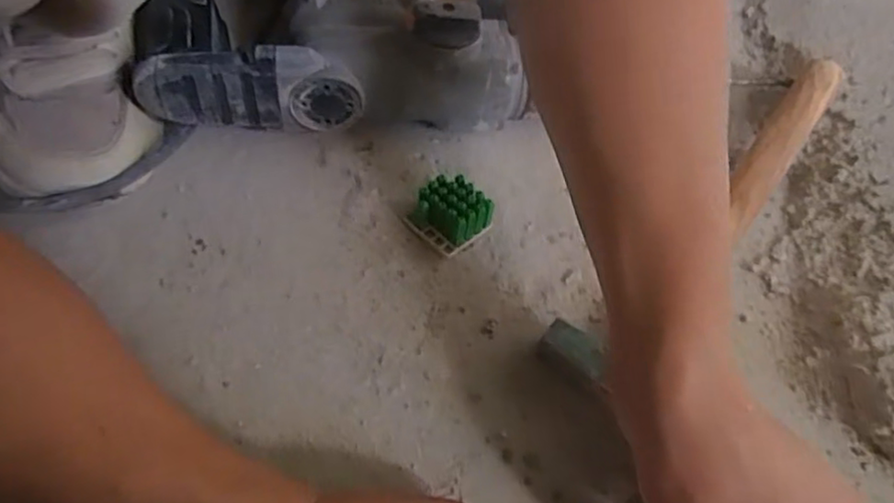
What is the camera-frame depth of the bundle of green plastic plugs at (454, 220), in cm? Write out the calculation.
Edge pixels: (419, 188), (478, 241)
Actual size across the view ~ 4.9 cm
Apparent size = sqrt((478 - 419)**2 + (241 - 188)**2) = 79 px
Focal length ~ 660 px
Depth = focal length * actual size / apparent size = 660 * 4.9 / 79 = 40.9 cm
